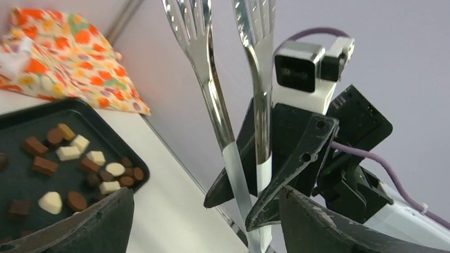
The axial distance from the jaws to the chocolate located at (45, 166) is 0.198 metres.
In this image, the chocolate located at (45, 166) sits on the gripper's left.
